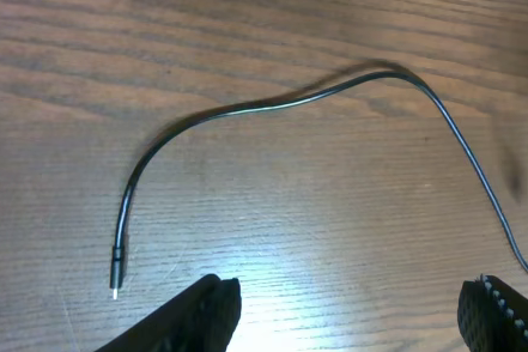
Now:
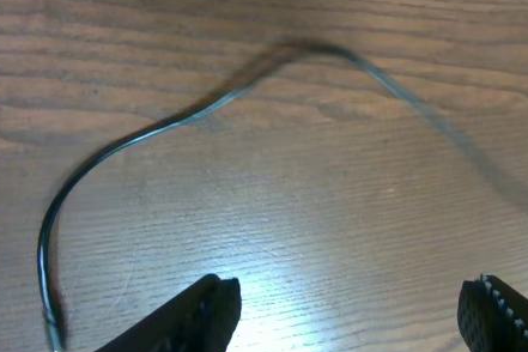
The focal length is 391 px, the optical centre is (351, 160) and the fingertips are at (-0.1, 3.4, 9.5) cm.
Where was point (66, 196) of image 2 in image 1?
[144, 168]
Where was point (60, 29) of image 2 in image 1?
[142, 11]
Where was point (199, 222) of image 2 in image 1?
[251, 201]
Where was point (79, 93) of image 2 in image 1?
[155, 73]
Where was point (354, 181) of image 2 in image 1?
[395, 174]
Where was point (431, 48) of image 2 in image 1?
[476, 53]
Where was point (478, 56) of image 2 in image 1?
[519, 64]
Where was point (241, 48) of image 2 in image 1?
[301, 40]
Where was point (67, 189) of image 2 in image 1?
[145, 161]
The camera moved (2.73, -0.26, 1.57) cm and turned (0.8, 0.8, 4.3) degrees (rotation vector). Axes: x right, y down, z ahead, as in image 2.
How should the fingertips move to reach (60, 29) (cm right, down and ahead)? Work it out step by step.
Match in image 1: (142, 11)
Lens distortion: small
With the camera's turn undone = (142, 11) rotated by (-0.8, -0.8, -4.3) degrees = (126, 32)
Shift in x = 126 - 60 = 66 px
Pixels from centre = 126 - 351 = -225 px
Depth = (focal length * move right - pixels from centre * move ahead) / shift = (391 * 2.73 - (-225) * 1.57) / 66 = (1067.43 - (-353.25)) / 66 = 1420.68 / 66 = 21.5 cm
Right of the camera ≈ -16.3 cm
Down from the camera ≈ -7.3 cm
Offset = (right, down, depth) - fingertips = (-16.3, -7.3, 21.5) - (-0.1, 3.4, 9.5) = (-16.2, -10.7, 12.0) cm
Between the fingers? no
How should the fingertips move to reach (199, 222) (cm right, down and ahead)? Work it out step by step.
Match in image 1: (251, 201)
Lens distortion: small
With the camera's turn undone = (251, 201) rotated by (-0.8, -0.8, -4.3) degrees = (249, 214)
Shift in x = 249 - 199 = 50 px
Pixels from centre = 249 - 351 = -102 px
Depth = (focal length * move right - pixels from centre * move ahead) / shift = (391 * 2.73 - (-102) * 1.57) / 50 = (1067.43 - (-160.14)) / 50 = 1227.57 / 50 = 24.6 cm
Right of the camera = (x - centre x) * depth / focal length = (199 - 351) * 24.6 / 391 = -9.6 cm
Down from the camera = (y - centre y) * depth / focal length = (222 - 160) * 24.6 / 391 = 3.9 cm
Offset = (right, down, depth) - fingertips = (-9.6, 3.9, 24.6) - (-0.1, 3.4, 9.5) = (-9.5, 0.5, 15.1) cm
Between the fingers? no
